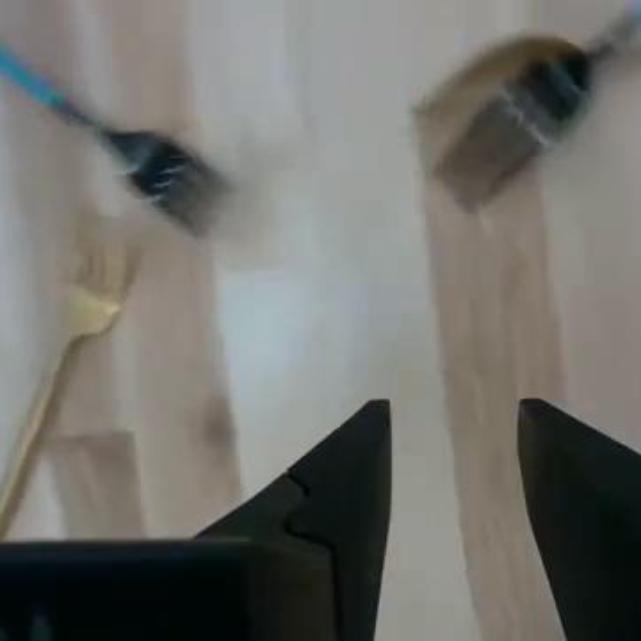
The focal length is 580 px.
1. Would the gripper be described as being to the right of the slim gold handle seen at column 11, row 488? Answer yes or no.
yes
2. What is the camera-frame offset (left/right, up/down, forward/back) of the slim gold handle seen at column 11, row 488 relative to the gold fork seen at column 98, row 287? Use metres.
left: 0.041, down: 0.085, forward: 0.005
